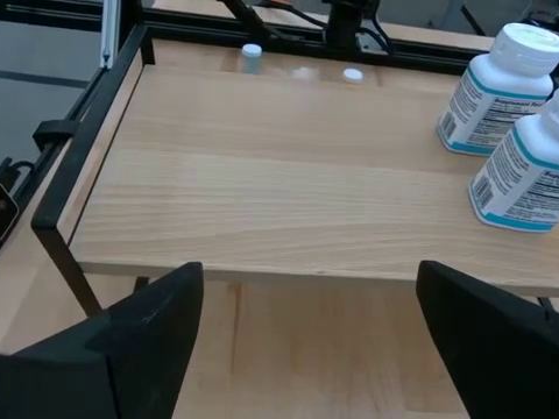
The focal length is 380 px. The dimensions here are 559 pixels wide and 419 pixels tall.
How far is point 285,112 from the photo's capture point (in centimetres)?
29.0

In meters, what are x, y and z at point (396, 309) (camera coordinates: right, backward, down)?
(0.110, -0.356, 0.094)

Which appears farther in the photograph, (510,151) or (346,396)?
(346,396)

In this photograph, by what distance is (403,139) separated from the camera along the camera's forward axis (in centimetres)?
28.5

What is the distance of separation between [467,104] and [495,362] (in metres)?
0.228

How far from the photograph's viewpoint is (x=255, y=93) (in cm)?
30.1

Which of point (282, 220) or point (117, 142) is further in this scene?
point (117, 142)

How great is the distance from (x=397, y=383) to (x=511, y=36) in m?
0.265

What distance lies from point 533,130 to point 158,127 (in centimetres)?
22.8

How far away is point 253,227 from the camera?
0.701ft

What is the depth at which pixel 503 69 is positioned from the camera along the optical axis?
0.237m

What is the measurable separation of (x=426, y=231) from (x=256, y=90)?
17.1cm

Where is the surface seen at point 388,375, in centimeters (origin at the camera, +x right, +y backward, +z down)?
(9.1, -31.4, 13.8)

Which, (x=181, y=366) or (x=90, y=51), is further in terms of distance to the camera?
(x=90, y=51)

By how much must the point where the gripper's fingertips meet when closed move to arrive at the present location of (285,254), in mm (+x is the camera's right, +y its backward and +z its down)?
(-5, -95, 5)

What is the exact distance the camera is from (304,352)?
318 millimetres

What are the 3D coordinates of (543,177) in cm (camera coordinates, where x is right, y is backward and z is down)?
(14.1, -20.2, -1.7)

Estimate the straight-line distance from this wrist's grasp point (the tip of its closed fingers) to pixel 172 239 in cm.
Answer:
11.4

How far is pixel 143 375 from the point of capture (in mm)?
69

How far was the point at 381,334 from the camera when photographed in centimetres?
33.7

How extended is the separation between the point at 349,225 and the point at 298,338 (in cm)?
14.6

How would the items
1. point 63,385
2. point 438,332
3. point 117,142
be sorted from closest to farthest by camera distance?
point 63,385 < point 438,332 < point 117,142

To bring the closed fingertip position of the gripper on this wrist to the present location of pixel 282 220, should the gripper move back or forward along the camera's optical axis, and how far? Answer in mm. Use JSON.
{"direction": "forward", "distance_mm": 110}

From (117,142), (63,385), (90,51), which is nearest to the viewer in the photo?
(63,385)

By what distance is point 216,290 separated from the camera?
0.344 metres

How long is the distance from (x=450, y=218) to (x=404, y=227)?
0.110ft

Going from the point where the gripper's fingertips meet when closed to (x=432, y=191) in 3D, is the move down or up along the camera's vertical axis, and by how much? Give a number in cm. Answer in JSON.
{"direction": "up", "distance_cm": 3.1}
